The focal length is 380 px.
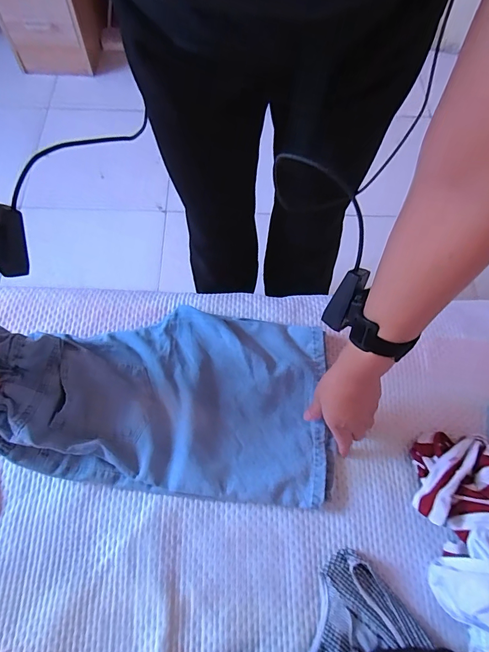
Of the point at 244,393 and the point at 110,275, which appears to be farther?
the point at 110,275

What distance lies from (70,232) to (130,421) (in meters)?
1.11

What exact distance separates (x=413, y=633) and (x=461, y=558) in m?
0.11

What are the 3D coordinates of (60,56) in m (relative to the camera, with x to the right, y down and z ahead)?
(-0.746, -1.069, 1.641)

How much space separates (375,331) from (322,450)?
22.9 centimetres

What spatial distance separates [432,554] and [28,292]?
2.463 feet

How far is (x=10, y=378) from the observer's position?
501 millimetres

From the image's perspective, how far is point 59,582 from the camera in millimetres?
456

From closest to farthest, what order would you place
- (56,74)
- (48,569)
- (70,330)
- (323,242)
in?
(48,569)
(70,330)
(323,242)
(56,74)

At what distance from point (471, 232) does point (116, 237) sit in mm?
1427

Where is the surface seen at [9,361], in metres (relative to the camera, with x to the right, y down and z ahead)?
(-0.321, 0.050, 0.502)

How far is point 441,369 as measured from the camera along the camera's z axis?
0.63m

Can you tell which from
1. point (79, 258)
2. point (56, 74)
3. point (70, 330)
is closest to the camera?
point (70, 330)

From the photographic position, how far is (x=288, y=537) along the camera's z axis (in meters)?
0.49

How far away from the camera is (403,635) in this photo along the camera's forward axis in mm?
441

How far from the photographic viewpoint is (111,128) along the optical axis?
1.87m

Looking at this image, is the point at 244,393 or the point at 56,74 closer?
the point at 244,393

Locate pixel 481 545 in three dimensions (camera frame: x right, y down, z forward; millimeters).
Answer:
(295, 276, 457)

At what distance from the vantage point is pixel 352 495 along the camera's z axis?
1.747 ft

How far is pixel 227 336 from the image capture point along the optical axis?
599 millimetres

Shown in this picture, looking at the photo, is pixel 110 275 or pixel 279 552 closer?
pixel 279 552

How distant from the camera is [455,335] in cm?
66.2

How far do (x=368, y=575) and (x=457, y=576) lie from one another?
10.7 cm
